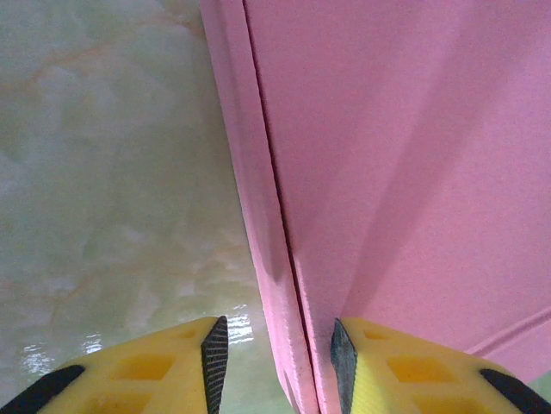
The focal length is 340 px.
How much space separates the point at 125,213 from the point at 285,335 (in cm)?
6.4

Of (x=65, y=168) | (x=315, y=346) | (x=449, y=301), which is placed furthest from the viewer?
(x=449, y=301)

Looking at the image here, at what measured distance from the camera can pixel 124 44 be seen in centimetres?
9.4

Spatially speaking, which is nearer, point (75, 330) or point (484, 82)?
point (75, 330)

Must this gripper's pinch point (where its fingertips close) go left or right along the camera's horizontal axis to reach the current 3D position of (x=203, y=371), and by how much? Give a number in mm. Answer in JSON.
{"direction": "left", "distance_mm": 17}

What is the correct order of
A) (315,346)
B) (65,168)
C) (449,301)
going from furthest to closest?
(449,301)
(315,346)
(65,168)

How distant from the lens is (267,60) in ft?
0.34

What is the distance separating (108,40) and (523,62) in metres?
0.16

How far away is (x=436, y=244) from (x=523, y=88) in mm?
77

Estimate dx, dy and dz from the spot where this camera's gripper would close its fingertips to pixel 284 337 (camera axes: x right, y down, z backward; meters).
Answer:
(0.002, 0.014, -0.017)

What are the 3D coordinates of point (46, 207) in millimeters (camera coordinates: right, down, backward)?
(-64, 0, -93)

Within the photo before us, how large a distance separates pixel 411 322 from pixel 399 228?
3.8 centimetres

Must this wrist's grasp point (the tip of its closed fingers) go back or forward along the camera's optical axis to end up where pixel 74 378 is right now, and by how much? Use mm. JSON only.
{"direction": "back", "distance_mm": 36}

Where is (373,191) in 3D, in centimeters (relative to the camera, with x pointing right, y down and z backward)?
(3.4, -0.6, -11.9)

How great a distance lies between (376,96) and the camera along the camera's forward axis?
0.12 meters

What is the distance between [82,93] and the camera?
0.304 ft

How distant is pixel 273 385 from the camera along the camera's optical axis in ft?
0.41

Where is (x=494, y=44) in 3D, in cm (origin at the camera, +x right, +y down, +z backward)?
(8.7, -6.4, -13.3)

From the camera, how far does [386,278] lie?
0.12 meters

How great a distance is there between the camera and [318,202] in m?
0.11

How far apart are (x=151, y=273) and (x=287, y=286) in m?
0.04

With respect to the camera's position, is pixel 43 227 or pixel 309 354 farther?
pixel 309 354

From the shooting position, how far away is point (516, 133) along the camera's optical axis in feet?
0.46

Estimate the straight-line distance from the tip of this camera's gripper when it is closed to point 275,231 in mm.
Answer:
25

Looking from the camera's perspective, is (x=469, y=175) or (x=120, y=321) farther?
(x=469, y=175)

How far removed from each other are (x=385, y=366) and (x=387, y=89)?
91 millimetres

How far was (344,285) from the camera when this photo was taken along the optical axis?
0.12 metres
